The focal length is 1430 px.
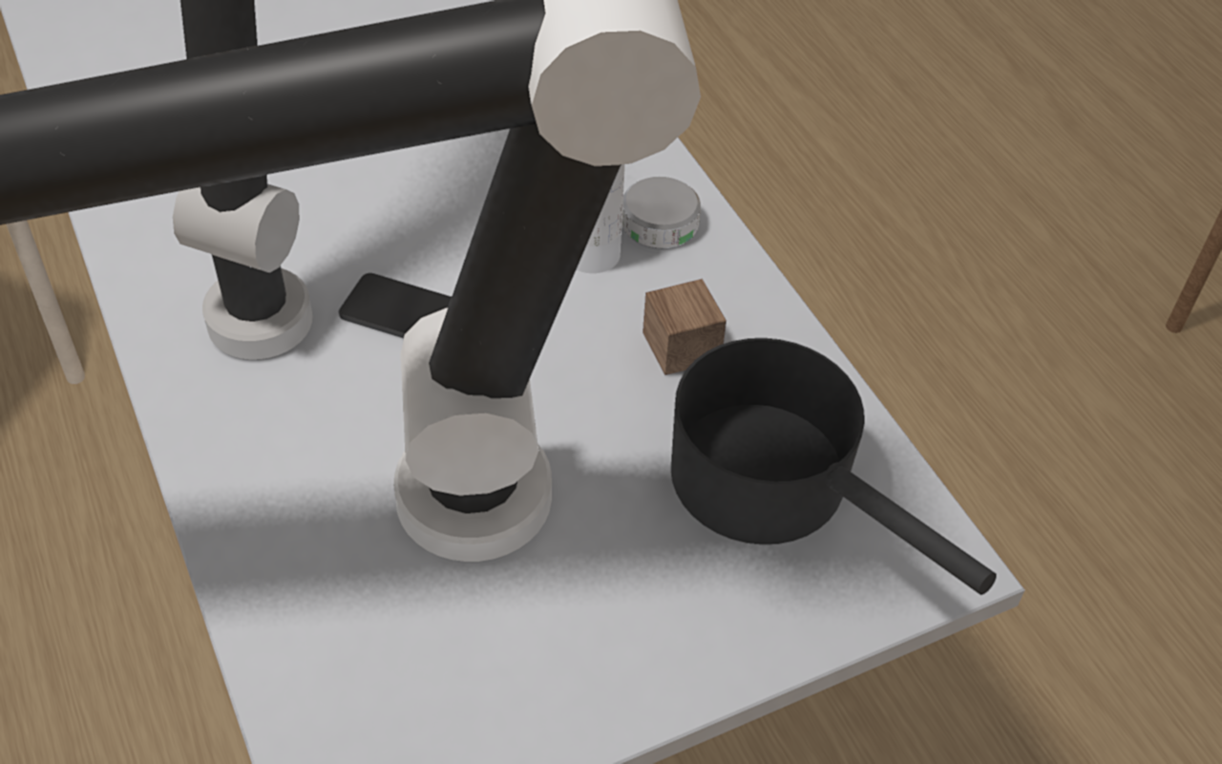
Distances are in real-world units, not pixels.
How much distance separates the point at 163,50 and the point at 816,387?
0.930m

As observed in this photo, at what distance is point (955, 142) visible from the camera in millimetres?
2722

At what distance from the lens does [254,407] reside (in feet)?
4.508

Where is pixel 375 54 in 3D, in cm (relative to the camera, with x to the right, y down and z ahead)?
(-15.0, -20.9, 91.1)

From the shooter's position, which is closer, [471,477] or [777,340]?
[471,477]

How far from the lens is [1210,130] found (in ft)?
9.097

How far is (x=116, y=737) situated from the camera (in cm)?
187.0

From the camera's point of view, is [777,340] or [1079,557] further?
[1079,557]

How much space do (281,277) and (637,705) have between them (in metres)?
0.549

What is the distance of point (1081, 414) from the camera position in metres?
2.288

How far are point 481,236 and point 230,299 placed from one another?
0.433 metres

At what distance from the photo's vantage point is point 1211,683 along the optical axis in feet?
6.487

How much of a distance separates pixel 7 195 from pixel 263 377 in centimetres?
49.0

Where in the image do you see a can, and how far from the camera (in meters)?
(661,212), 1.522 meters

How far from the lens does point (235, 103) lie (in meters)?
0.910

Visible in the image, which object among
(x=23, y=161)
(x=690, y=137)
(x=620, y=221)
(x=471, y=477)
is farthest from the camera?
(x=690, y=137)

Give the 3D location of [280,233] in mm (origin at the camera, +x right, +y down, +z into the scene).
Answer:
(-309, -139, 1333)

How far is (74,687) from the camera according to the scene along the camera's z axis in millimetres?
1915

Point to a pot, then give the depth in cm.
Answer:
[784, 437], 136.6 cm
